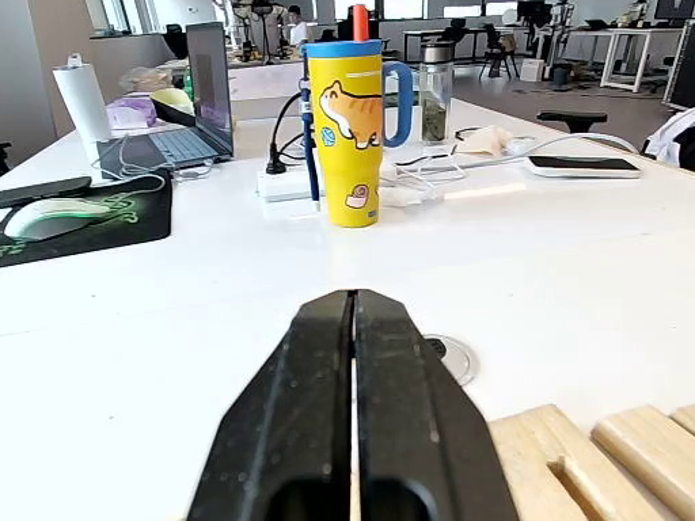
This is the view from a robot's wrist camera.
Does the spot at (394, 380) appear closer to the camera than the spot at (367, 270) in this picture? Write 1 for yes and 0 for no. 1
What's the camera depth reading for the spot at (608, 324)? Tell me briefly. Maybe 12.0 in.
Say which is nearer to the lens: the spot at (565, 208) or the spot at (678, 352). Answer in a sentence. The spot at (678, 352) is closest.
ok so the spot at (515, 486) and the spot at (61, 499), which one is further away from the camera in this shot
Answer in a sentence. It would be the spot at (61, 499).
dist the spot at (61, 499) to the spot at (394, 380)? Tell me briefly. Roughly 9.5 in.
